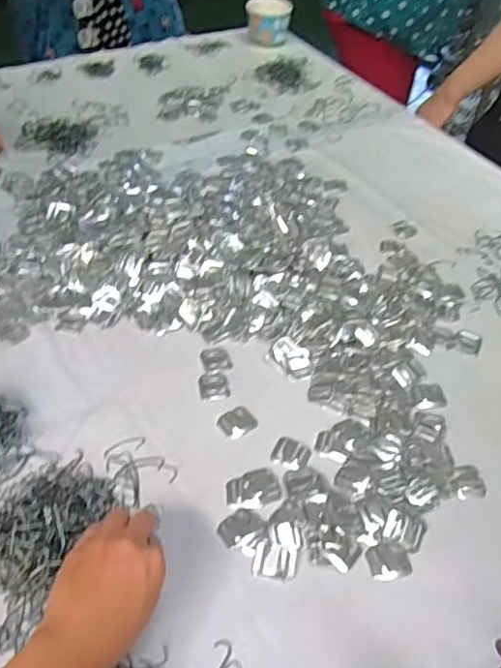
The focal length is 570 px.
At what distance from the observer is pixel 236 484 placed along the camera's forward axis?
0.533 meters

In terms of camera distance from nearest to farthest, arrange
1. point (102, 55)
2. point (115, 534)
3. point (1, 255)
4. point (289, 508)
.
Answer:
point (115, 534) < point (289, 508) < point (1, 255) < point (102, 55)

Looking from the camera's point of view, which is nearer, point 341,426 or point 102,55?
point 341,426

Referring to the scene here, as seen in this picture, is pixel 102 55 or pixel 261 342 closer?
pixel 261 342

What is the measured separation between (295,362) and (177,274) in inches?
7.45

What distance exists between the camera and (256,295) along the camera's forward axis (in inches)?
27.51

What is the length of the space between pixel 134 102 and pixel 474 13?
3.433ft

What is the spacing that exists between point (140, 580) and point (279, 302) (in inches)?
15.19

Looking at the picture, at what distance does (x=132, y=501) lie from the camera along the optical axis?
518 millimetres

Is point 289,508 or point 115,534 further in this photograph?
point 289,508

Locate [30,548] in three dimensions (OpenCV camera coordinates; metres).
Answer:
(-0.180, 0.175, 0.461)

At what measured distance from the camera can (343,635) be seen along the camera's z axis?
44.4 cm

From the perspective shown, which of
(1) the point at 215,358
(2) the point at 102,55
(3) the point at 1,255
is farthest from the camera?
(2) the point at 102,55

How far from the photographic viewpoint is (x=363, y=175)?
36.85 inches

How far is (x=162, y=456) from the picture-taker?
0.554 m

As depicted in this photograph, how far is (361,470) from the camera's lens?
541 millimetres

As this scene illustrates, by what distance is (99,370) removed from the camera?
2.081 feet

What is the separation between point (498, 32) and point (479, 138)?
20.5 cm

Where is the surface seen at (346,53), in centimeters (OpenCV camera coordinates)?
(23.9, -69.3, 145.2)

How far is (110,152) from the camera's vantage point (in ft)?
3.125

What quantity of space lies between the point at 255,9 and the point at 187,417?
103.5 centimetres

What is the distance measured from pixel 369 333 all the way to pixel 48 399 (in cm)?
36.1

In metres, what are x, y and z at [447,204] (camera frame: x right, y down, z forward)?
(0.303, -0.198, 0.891)
